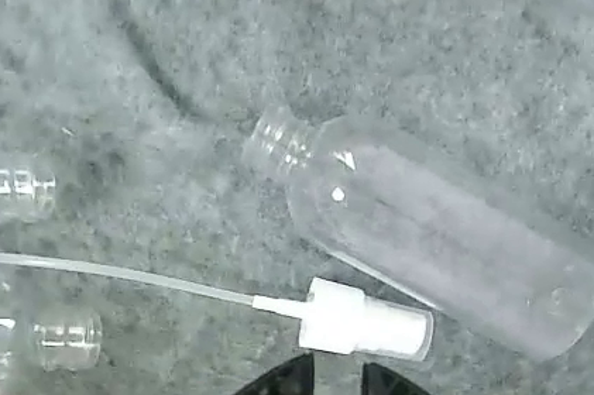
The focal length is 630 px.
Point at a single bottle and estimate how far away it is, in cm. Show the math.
Location: (442, 240)
Edges: (391, 286), (456, 162)
Span in pixels = sqrt((456 - 391)**2 + (286 - 162)**2) = 140 px
True span ~ 4.8 cm
Distance from the camera = focal length * true span / span in pixels = 630 * 4.8 / 140 = 21.6 cm
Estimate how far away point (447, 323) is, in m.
0.228
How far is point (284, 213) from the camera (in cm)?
20.9
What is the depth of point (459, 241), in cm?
21.9
